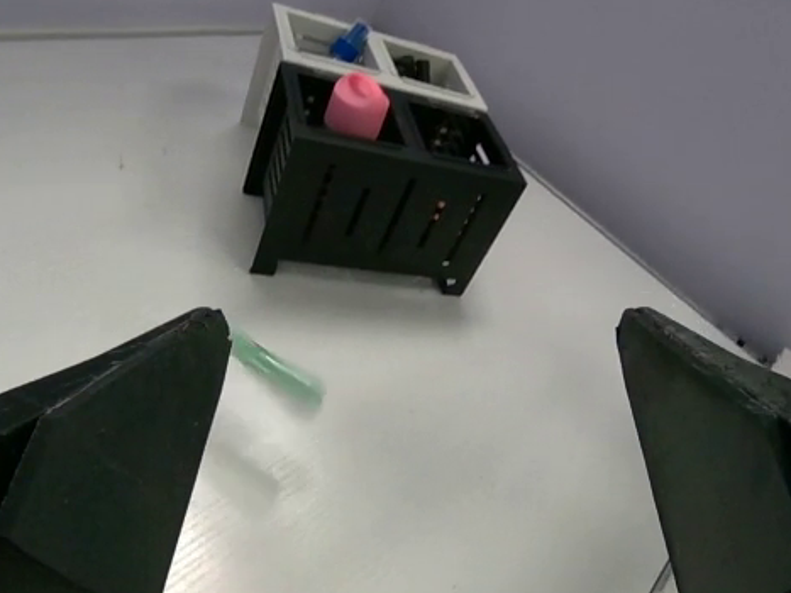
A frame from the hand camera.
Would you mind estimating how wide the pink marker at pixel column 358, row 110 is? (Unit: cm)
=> 3.9 cm
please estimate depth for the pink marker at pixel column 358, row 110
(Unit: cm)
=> 47.0 cm
